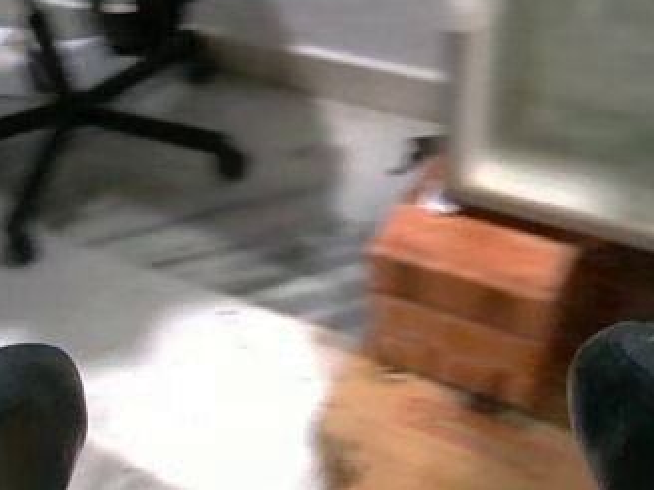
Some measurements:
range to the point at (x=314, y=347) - 1.028 metres
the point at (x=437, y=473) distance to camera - 0.880 metres
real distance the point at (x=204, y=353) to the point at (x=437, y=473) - 0.340 metres
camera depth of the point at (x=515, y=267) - 0.853 metres
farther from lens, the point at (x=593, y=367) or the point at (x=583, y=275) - the point at (x=583, y=275)
